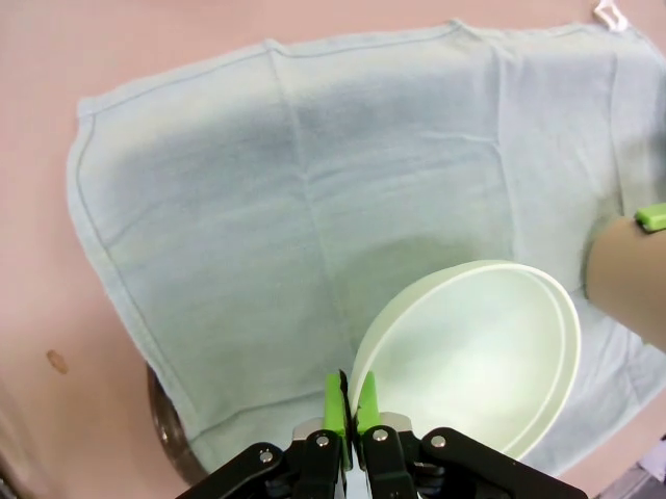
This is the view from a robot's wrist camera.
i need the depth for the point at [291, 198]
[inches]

The point at [291, 198] sits about 6.4 inches away.

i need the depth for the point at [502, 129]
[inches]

The point at [502, 129] sits about 7.5 inches away.

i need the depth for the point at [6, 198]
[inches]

The point at [6, 198] sits about 5.2 inches away.

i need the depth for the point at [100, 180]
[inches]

The point at [100, 180] sits about 5.7 inches away.

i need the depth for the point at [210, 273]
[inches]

The point at [210, 273] sits about 6.3 inches away.

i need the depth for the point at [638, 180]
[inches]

The point at [638, 180] sits about 9.0 inches away.

